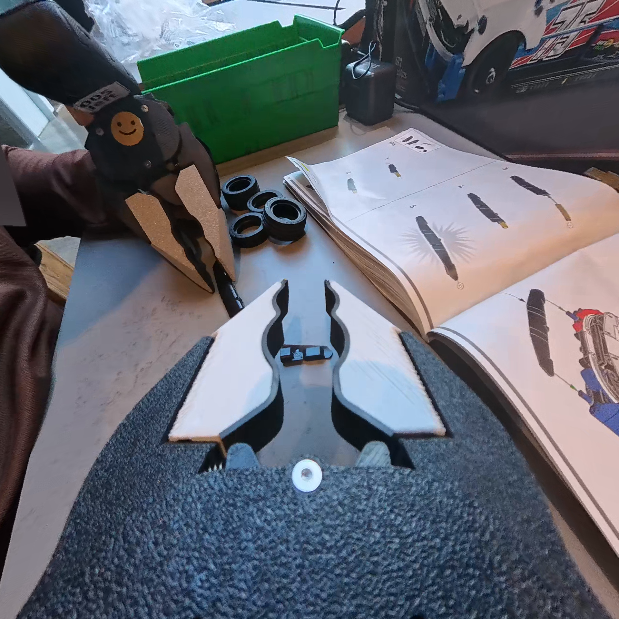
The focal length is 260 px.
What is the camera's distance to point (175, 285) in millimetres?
261

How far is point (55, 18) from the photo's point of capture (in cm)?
12.6

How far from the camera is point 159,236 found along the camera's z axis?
22.4cm

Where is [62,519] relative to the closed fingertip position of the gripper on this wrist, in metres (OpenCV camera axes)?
(-0.150, 0.142, 0.005)

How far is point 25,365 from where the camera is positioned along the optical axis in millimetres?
210

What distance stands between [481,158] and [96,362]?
0.42 m

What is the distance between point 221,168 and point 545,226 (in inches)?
15.52

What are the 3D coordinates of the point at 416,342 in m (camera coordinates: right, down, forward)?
(0.038, 0.012, 0.093)

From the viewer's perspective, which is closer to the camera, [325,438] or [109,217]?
[325,438]

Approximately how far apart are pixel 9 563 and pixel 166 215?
24.4 cm

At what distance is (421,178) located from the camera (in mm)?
270

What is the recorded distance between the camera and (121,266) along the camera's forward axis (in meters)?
0.29

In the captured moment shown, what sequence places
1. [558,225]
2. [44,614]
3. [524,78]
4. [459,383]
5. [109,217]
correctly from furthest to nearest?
[109,217] → [524,78] → [558,225] → [459,383] → [44,614]

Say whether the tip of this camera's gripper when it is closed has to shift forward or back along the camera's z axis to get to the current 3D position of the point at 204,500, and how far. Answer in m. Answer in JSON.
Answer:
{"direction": "back", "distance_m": 0.105}

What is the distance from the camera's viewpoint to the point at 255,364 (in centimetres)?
8.3

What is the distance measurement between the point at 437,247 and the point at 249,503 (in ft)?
0.64

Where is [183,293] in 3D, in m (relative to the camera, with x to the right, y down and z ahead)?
(-0.123, -0.016, 0.253)

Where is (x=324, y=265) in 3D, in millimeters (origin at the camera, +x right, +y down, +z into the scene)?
(14, -41, 244)

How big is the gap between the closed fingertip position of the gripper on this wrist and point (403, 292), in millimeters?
71

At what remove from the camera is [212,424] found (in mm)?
65

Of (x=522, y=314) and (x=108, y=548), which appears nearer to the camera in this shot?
(x=108, y=548)

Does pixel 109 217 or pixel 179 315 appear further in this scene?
pixel 109 217

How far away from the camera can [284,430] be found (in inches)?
6.59

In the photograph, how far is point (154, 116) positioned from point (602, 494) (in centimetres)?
35.7

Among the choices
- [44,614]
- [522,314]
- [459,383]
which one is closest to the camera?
[44,614]

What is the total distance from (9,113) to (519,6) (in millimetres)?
4875

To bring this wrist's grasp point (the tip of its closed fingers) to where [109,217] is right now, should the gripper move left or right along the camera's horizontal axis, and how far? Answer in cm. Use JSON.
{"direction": "left", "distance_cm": 24.5}
